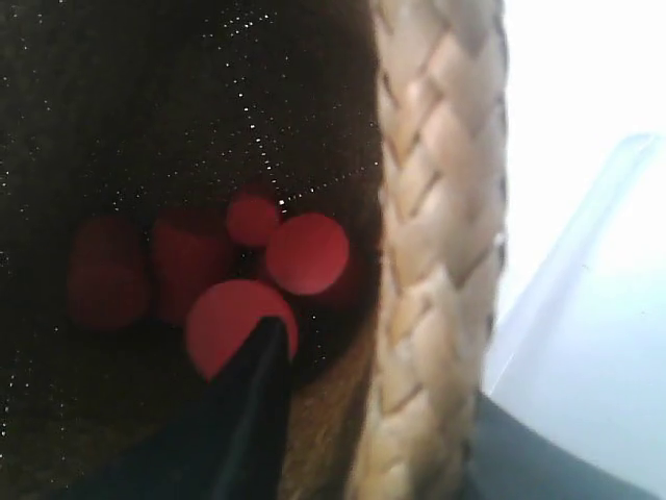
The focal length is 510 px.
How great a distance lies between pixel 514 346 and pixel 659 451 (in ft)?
0.298

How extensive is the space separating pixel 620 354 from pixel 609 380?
18mm

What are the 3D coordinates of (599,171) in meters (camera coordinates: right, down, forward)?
(0.191, -0.040, 0.369)

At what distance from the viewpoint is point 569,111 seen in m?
0.396

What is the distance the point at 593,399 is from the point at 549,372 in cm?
2.7

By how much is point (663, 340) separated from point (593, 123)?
0.539ft

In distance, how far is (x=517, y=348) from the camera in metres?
0.324

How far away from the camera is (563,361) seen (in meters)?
0.316

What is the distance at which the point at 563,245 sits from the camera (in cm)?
35.0

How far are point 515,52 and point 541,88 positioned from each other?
44mm

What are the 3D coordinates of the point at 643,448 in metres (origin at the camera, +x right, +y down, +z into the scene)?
(0.173, 0.122, 0.286)

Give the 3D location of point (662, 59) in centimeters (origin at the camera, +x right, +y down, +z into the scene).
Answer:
(25.4, -12.9, 39.7)

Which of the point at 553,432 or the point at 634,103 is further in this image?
the point at 634,103

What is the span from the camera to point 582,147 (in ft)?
1.248

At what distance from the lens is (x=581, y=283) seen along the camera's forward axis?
1.101ft

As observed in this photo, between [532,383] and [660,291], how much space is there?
0.329 feet

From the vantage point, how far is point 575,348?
0.318 meters

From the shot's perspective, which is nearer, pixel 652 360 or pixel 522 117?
pixel 652 360

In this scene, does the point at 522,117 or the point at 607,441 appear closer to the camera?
the point at 607,441

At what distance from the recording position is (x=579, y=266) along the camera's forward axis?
34.1 cm

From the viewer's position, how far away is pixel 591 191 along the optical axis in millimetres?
363
